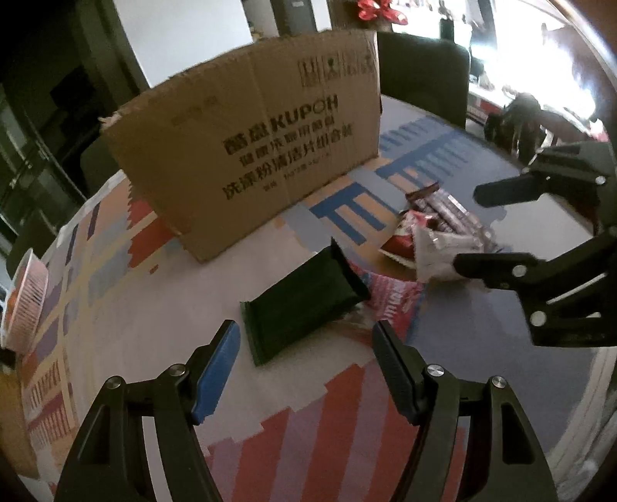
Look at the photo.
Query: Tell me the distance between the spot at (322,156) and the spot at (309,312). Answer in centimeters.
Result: Approximately 14.2 centimeters.
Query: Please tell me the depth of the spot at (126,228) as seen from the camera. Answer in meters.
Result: Estimated at 0.281 meters.
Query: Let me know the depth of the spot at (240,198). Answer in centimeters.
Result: Somewhere near 18.3 centimeters.
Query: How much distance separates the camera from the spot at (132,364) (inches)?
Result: Looks like 6.6 inches.
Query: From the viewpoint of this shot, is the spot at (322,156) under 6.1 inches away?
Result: no
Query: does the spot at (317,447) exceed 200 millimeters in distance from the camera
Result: no
